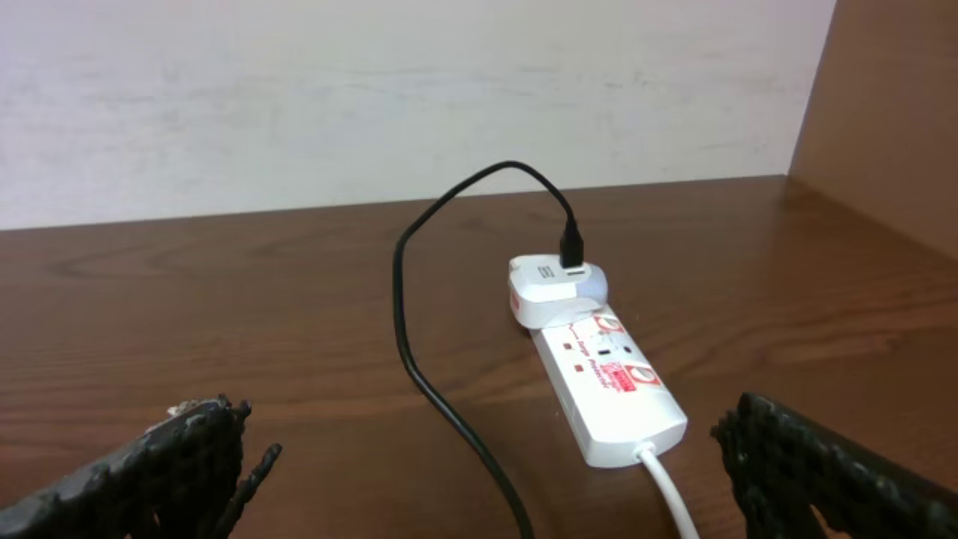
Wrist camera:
[request] Looking at the white adapter @ (557, 292), how wide is it?
[reply] 0.069 m.
[request] From the camera, how far is the white adapter @ (557, 292)?
[reply] 0.343 m.
